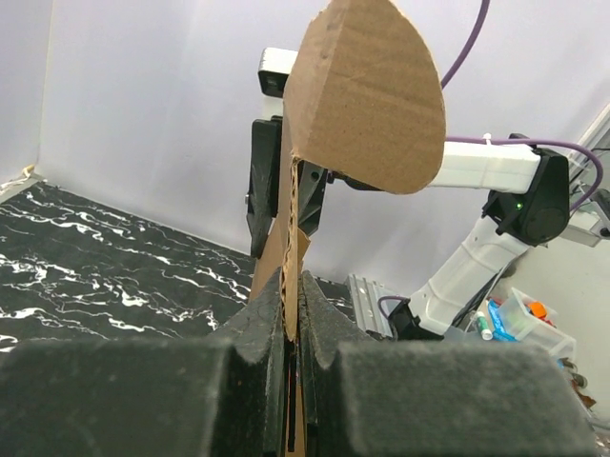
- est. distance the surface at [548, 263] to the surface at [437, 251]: 1646 mm
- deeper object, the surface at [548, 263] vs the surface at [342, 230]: the surface at [548, 263]
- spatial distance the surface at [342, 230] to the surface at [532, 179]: 451 mm
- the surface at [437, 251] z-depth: 893 mm
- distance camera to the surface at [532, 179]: 459 mm
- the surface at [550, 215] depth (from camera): 470 mm
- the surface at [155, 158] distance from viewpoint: 777 mm
